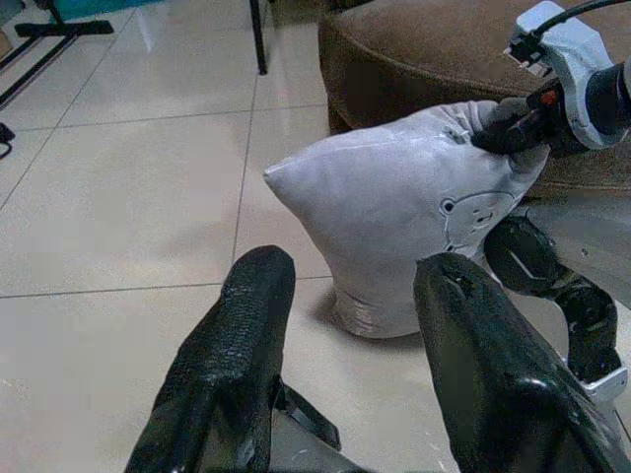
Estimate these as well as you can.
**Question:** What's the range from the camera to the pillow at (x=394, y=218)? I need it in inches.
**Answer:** 15.8 in, roughly.

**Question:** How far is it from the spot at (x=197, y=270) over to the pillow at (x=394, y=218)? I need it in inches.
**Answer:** Best guess: 19.3 in.

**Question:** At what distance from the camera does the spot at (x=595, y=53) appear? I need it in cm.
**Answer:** The depth is 28.8 cm.

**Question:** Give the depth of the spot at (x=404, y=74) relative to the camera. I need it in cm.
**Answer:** That's 50.4 cm.

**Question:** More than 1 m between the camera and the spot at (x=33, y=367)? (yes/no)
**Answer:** No.

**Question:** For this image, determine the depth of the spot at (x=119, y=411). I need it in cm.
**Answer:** The camera is 61.1 cm from the spot at (x=119, y=411).

